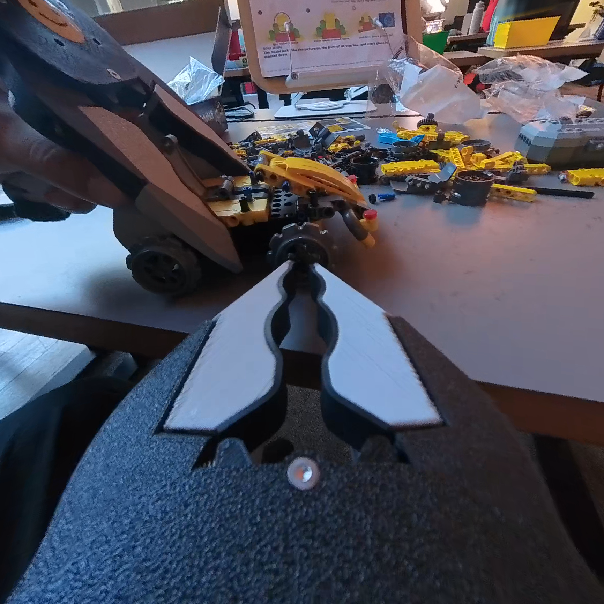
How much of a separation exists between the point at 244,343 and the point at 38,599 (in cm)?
5.7

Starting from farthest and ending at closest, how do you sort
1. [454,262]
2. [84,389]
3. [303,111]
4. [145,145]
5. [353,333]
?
1. [303,111]
2. [84,389]
3. [454,262]
4. [145,145]
5. [353,333]

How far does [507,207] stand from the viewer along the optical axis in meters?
0.226

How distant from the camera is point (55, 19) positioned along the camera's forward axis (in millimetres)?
132

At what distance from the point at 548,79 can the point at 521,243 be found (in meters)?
0.453

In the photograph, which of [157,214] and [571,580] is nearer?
[571,580]

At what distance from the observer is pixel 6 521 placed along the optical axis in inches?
7.42

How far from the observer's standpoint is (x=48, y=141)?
130 mm

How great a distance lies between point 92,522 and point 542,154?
397 millimetres

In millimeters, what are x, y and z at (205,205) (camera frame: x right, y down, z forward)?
(-54, -54, 155)

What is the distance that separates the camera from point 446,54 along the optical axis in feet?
5.319

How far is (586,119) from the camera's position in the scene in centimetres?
26.7

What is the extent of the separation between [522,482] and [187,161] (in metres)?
0.235

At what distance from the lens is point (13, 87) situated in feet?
0.360

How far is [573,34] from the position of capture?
307.3 centimetres

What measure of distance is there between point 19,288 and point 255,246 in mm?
167

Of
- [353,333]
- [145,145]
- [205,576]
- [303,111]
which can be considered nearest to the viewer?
[205,576]

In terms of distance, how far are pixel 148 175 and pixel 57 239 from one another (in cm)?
18.2

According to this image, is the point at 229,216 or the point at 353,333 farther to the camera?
the point at 229,216

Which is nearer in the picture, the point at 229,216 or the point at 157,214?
the point at 157,214

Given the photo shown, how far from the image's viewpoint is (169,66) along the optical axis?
0.580m

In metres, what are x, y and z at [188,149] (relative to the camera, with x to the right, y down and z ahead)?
(-0.081, -0.110, 0.198)

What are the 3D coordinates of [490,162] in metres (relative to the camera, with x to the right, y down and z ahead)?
(0.183, -0.138, 0.267)
